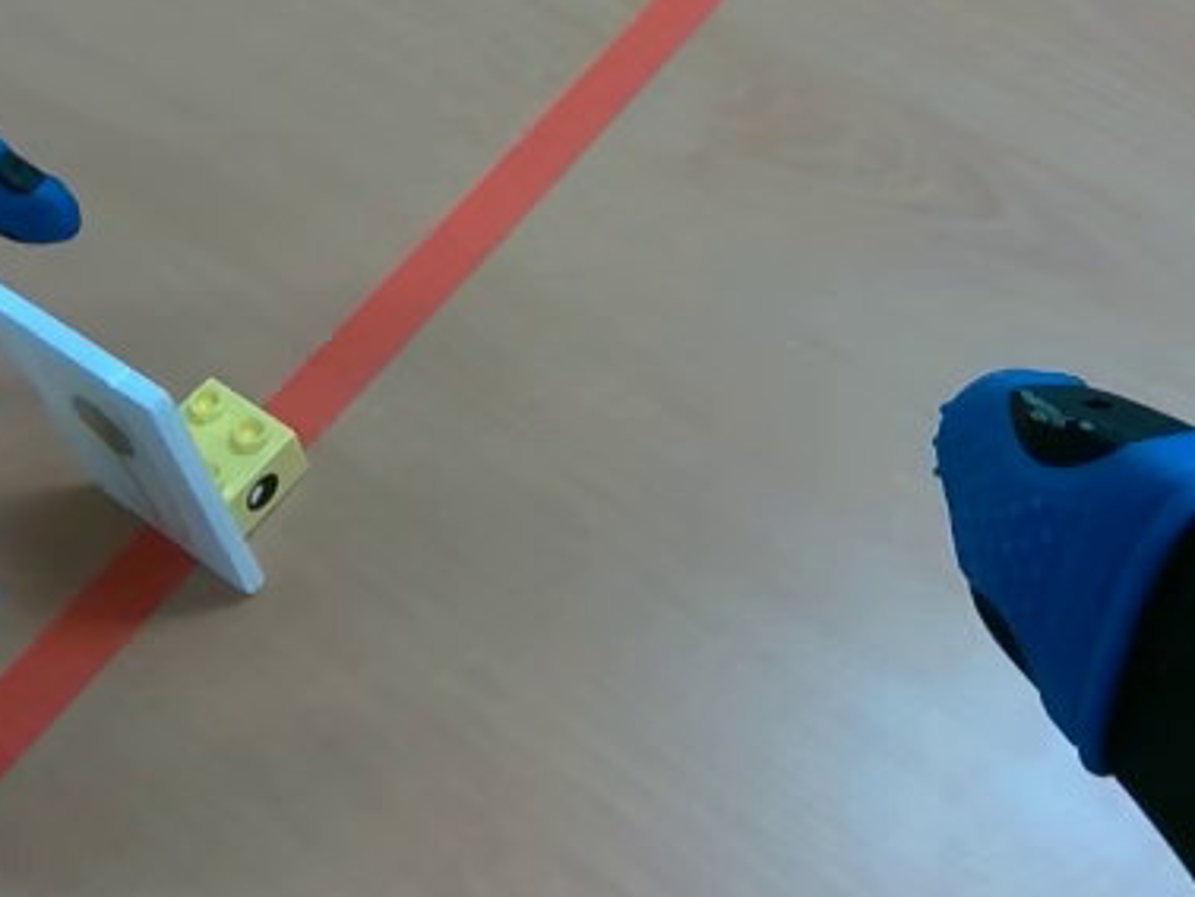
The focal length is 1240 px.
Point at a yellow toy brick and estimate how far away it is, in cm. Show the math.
Pixel: (251, 453)
Opposite edges: (211, 381), (278, 500)
Size in the image = √((278 − 211)² + (500 − 381)²) = 137 px
Real size ≈ 3.7 cm
Distance = focal length × real size / size in the image = 1240 × 3.7 / 137 = 33.5 cm
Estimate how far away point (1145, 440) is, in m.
0.089
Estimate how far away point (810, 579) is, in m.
0.322
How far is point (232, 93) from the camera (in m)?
0.421
